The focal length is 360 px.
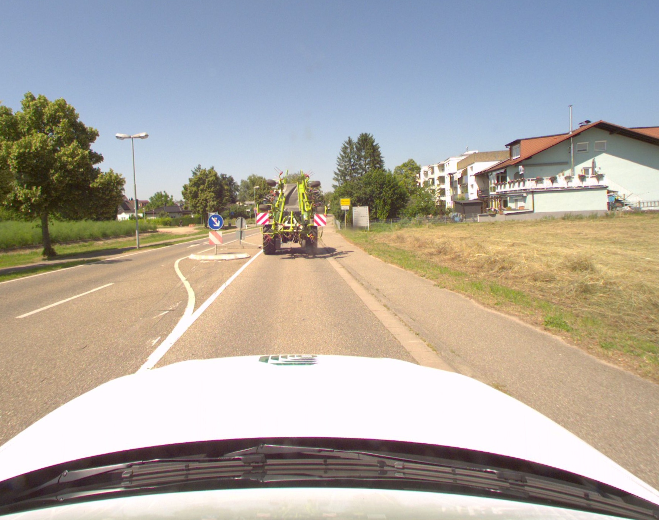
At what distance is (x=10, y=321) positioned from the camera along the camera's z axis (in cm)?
519

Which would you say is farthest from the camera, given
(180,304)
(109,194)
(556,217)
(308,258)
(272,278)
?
(556,217)

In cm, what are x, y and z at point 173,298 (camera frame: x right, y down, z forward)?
(-316, 75, 696)

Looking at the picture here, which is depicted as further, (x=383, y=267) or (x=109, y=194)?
(x=109, y=194)

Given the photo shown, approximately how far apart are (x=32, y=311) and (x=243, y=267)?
610cm

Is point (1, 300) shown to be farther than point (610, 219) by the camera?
No

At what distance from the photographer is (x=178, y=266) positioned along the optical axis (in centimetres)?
1148

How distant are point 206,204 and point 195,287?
161 ft

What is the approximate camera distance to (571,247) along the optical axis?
17654mm

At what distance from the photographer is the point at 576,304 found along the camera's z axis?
275 inches

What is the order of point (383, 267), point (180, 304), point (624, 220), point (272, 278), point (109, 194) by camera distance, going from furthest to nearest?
1. point (624, 220)
2. point (109, 194)
3. point (383, 267)
4. point (272, 278)
5. point (180, 304)

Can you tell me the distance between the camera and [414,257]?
42.8 ft

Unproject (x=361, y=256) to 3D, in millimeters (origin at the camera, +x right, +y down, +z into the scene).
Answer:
(1073, -171, 13858)

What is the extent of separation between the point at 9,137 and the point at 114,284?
1549 cm

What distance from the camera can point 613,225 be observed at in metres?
27.4

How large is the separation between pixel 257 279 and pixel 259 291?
153 cm

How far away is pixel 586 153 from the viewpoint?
39.3 m

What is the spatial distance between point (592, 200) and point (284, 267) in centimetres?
3501

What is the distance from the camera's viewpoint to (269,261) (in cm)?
1295

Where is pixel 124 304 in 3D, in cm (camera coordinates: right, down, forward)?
(-382, 82, 634)

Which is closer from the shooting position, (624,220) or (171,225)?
(624,220)

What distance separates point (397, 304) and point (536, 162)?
40.6m

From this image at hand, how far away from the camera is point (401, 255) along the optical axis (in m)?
13.2
